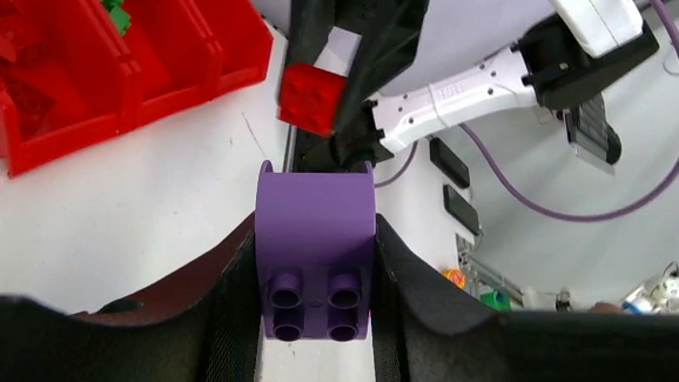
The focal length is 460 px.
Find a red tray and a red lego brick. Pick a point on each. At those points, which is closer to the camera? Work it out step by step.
Red tray: at (195, 45), depth ≈ 52.7 cm
Red lego brick: at (310, 91), depth ≈ 26.4 cm
Depths: 26.4 < 52.7
Closer to the camera: red lego brick
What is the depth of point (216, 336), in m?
0.080
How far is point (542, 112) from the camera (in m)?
0.950
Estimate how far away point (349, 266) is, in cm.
12.7
